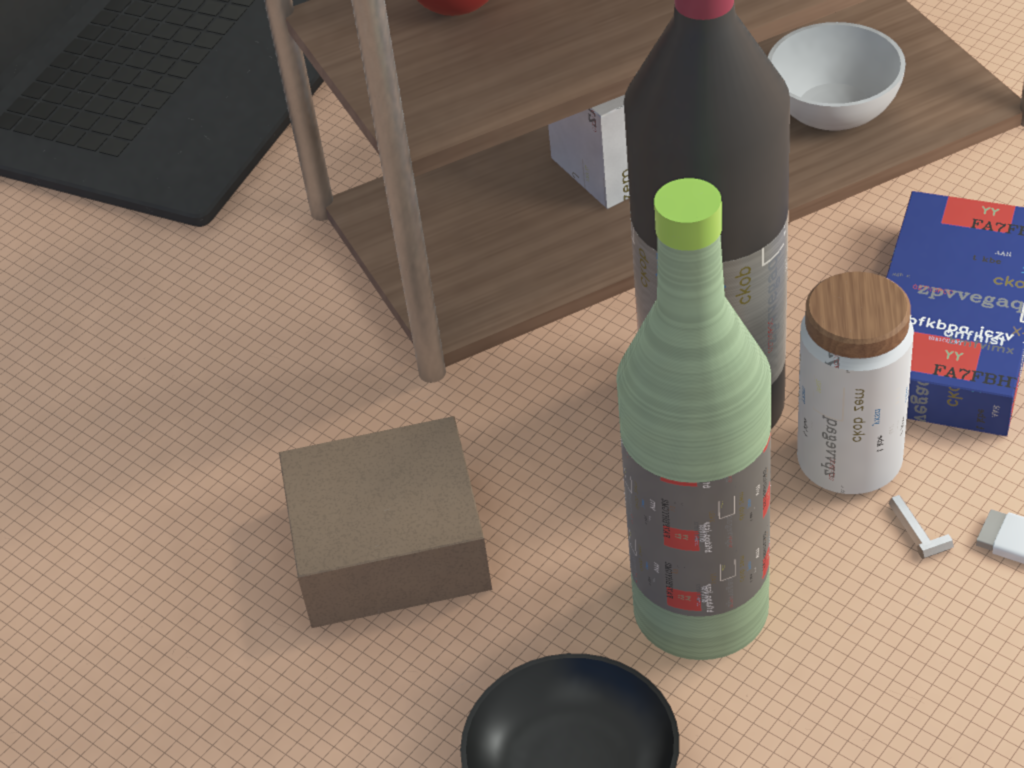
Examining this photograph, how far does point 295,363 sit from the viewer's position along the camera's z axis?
1.251m

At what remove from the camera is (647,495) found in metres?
0.979

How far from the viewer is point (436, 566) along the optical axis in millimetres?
1085

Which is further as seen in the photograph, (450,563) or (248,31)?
(248,31)

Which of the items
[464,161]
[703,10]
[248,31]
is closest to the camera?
[703,10]

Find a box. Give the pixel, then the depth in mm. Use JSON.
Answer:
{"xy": [383, 522], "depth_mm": 1089}

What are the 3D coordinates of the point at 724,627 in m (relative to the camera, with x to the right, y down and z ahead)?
(0.114, 0.131, 1.045)

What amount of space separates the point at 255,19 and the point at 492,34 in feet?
1.193

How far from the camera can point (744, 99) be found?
0.995 m

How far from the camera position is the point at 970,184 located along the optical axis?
1.311m

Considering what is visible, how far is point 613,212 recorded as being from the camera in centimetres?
130.7

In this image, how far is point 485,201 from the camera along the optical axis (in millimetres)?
1327

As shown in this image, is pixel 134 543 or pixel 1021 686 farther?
pixel 134 543

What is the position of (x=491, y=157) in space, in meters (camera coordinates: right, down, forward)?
(-0.014, -0.159, 1.358)

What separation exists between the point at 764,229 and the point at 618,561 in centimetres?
21.1

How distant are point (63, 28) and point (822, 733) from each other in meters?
0.844

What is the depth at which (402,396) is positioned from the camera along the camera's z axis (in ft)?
4.011

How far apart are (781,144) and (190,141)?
1.749ft

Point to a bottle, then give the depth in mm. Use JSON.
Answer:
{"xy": [695, 445], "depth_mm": 936}
